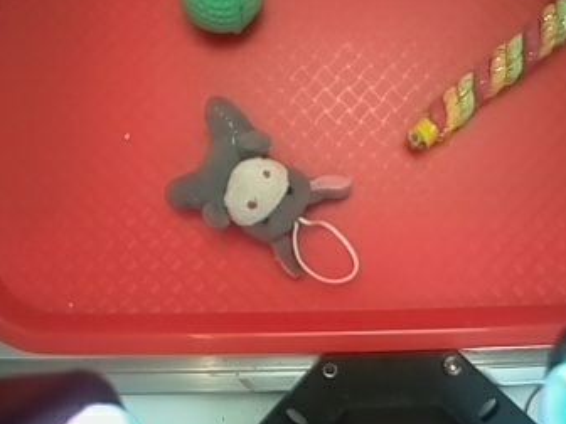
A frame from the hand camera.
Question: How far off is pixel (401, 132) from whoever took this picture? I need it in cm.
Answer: 27.0 cm.

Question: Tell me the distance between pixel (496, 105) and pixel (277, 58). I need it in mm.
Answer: 112 mm.

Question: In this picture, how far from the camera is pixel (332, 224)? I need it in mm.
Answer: 270 mm.

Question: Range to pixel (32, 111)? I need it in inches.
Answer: 11.4 in.

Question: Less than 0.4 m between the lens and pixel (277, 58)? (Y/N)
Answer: Y.

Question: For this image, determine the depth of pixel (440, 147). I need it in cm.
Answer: 26.8 cm.

